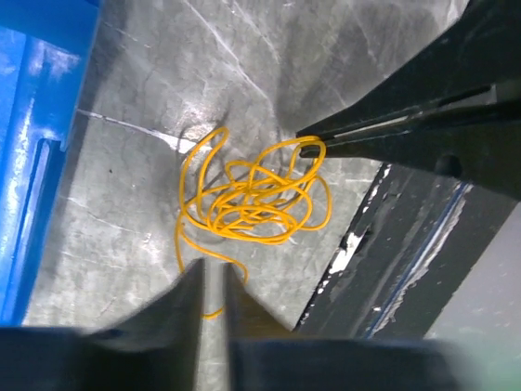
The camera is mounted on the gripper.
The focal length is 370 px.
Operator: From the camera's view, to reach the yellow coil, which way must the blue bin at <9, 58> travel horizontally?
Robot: right
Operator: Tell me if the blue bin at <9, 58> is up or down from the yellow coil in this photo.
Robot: up
